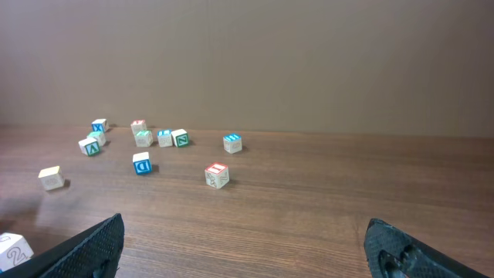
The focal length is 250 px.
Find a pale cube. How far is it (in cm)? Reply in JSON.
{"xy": [217, 171], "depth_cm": 41.9}
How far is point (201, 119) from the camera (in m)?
0.661
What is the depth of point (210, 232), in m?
0.336
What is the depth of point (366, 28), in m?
0.491
